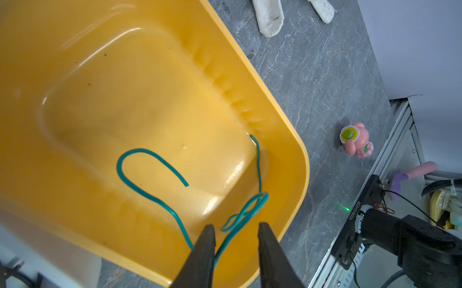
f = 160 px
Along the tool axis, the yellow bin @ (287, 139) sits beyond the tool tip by 9 cm.
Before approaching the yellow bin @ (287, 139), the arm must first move 6 cm to the right and 1 cm up.
